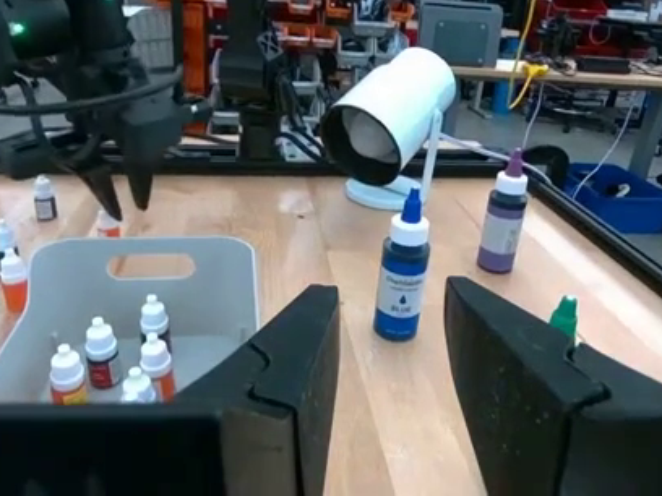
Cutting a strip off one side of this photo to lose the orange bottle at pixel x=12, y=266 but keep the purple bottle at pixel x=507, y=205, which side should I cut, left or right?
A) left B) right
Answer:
A
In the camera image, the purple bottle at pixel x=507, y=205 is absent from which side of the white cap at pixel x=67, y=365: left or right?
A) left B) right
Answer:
A
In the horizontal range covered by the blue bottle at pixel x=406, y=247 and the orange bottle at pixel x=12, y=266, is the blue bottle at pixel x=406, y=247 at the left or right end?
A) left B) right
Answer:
B
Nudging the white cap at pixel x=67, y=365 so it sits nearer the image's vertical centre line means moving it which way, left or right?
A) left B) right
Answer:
B
